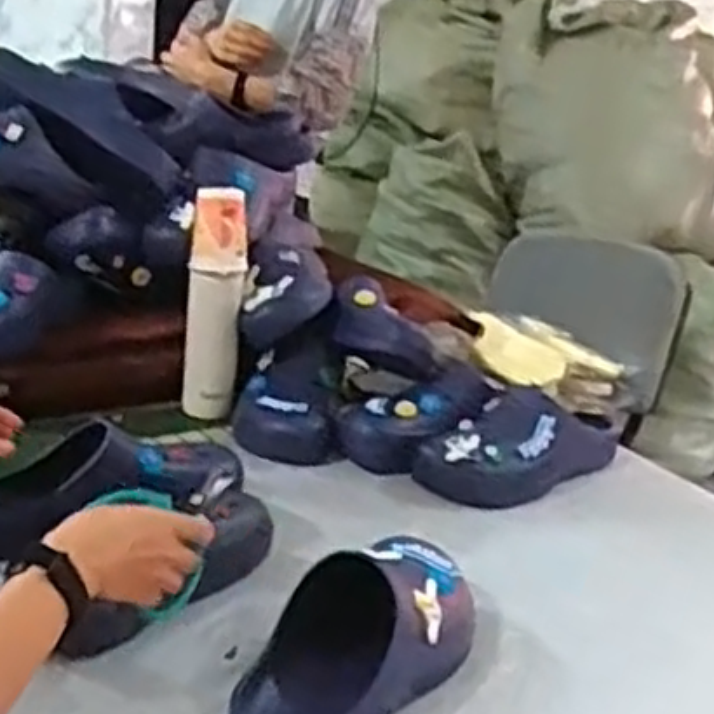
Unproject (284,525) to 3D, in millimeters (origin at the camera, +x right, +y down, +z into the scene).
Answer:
(-75, 175, 1192)

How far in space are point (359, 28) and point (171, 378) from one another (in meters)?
1.02

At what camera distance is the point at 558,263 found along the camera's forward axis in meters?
2.60

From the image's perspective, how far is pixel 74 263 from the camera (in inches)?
57.04

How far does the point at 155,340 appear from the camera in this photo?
57.55 inches

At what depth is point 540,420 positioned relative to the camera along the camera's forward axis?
1373 millimetres

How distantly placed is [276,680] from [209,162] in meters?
0.94

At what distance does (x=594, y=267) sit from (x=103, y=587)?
191.1 centimetres

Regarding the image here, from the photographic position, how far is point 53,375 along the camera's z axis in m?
1.41

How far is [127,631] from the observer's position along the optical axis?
99.0 centimetres

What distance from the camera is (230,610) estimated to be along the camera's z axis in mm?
1045

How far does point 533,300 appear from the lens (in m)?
2.63

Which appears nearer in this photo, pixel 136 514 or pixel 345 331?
pixel 136 514

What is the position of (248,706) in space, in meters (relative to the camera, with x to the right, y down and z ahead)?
(-0.082, 0.262, 0.852)

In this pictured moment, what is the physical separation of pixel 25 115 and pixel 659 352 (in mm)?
1405

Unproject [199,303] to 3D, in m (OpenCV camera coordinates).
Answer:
(-0.201, -0.067, 1.457)

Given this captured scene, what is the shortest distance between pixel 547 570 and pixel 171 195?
2.319 feet

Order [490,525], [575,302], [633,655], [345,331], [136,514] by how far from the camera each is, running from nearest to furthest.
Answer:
[136,514] < [633,655] < [490,525] < [345,331] < [575,302]

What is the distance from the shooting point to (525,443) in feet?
4.47

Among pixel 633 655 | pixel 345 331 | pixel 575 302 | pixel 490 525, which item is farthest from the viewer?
pixel 575 302

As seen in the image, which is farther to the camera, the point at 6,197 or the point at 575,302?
the point at 575,302

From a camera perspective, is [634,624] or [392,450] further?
[392,450]

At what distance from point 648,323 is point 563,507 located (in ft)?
3.77
